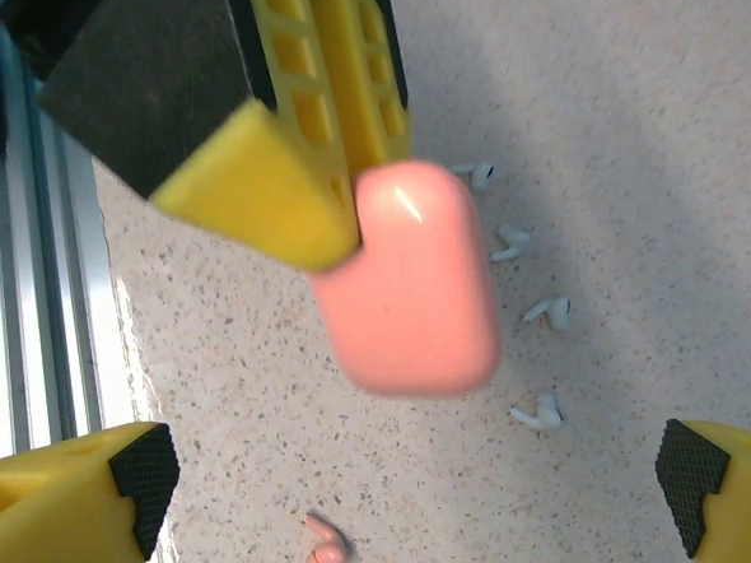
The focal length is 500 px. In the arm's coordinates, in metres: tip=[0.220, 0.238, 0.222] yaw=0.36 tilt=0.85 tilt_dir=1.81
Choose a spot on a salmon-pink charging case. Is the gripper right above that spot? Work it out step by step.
Salmon-pink charging case: at (407, 283)
Where the gripper would land: (367, 459)
Error right in the image ≈ -0.001 m
Error up in the image ≈ 0.034 m
Image right, in the arm's axes = (cos(yaw), sin(yaw)) = (cos(0.36), sin(0.36)) = (0.936, 0.352)
Image up, in the arm's axes = (-sin(yaw), cos(yaw)) = (-0.352, 0.936)
Move = error right × image right + error up × image up = -0.001 × (0.936, 0.352) + 0.034 × (-0.352, 0.936) = (-0.013, 0.031) m
New position = tip + move = (0.220, 0.238) + (-0.013, 0.031) = (0.207, 0.269) m
Length of the move = √((-0.013)² + 0.031²) = 0.034 m
Lined up (within 0.02 m)? 0.034 ≥ 0.02, so no
